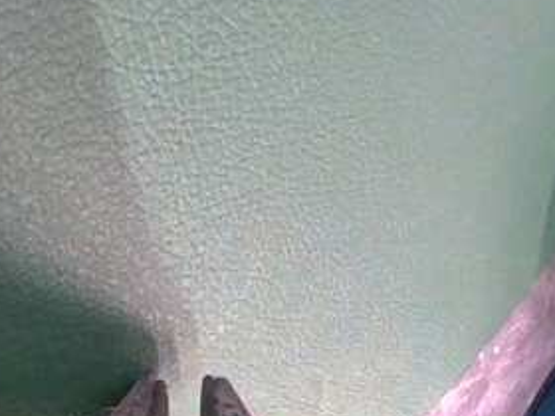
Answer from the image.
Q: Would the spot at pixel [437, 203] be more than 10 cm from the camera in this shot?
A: yep
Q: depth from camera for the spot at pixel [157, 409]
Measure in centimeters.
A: about 12.6 cm
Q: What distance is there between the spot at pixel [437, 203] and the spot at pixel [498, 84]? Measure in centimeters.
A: about 3.0 cm
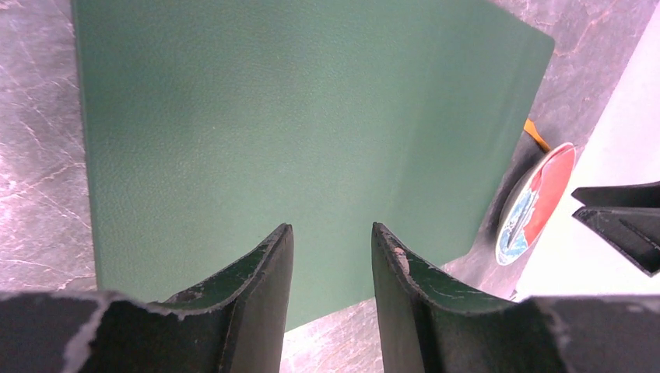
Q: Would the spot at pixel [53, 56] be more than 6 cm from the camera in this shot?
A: yep
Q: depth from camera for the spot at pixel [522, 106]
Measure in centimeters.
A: about 40.5 cm
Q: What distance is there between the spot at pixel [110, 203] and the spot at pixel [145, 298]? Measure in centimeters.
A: about 6.9 cm
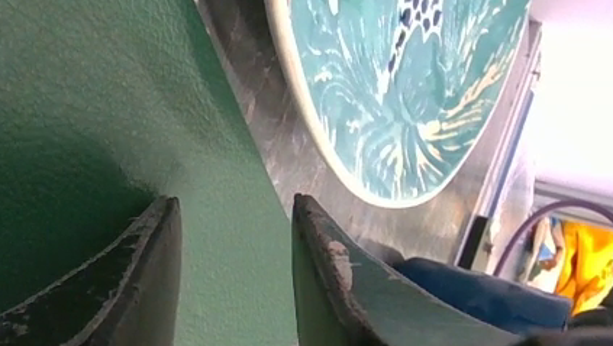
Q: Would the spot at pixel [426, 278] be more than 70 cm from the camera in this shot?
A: nope
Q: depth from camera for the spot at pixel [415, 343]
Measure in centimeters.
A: about 7.0 cm
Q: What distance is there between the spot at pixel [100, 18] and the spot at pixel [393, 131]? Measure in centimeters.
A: about 12.9 cm
